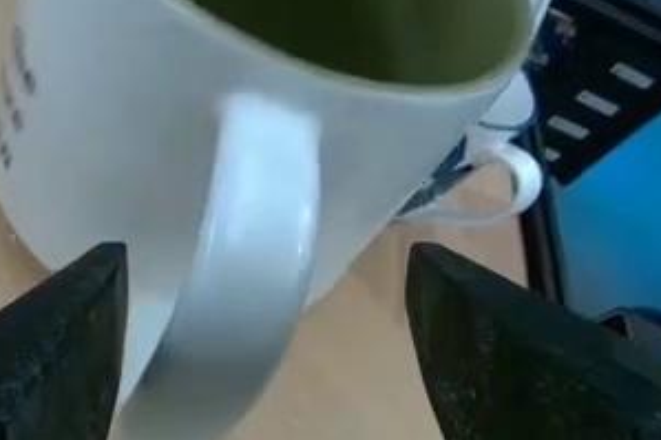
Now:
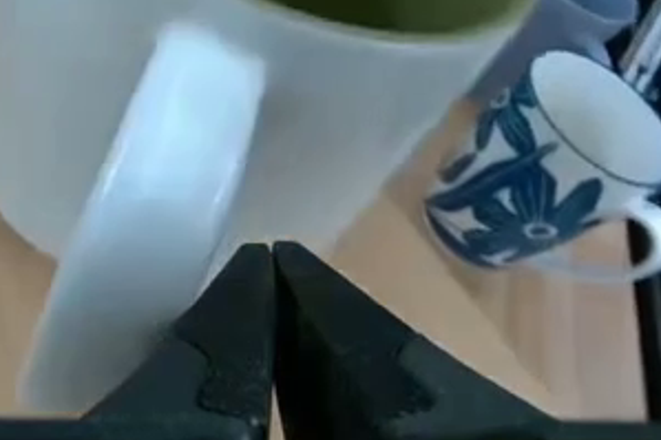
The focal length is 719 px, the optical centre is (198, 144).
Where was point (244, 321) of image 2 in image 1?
on the gripper
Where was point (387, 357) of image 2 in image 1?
on the gripper
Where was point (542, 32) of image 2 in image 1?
out of view
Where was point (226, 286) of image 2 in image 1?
on the gripper
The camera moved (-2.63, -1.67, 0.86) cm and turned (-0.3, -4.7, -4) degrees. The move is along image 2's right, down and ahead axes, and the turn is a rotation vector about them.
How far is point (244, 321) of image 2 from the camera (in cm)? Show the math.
Same point in image 1: it moves with the camera, so can't triangulate
Estimated depth ≈ 7.7 cm
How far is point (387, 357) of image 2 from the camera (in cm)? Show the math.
Same point in image 1: it moves with the camera, so can't triangulate
Estimated depth ≈ 6.9 cm
